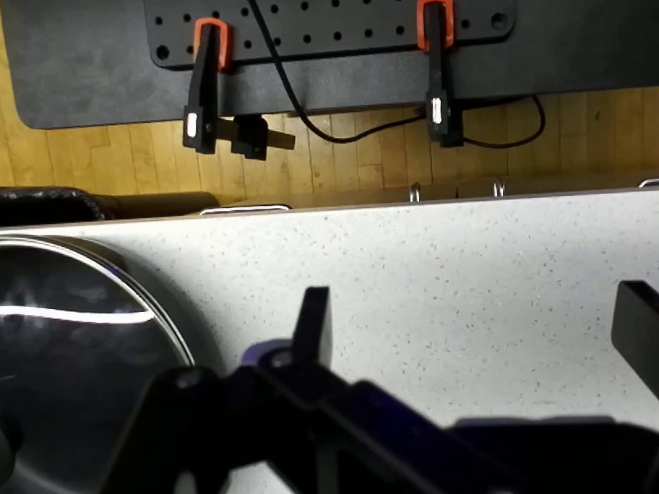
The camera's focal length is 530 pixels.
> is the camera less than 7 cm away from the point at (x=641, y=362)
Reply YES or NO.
NO
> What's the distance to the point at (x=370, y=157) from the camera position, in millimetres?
about 1329 mm
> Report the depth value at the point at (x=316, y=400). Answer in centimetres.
about 9.7 cm
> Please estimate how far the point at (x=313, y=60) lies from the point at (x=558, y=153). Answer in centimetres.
about 94.2 cm
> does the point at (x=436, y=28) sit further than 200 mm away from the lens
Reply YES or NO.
YES
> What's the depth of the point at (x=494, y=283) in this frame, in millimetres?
about 400 mm
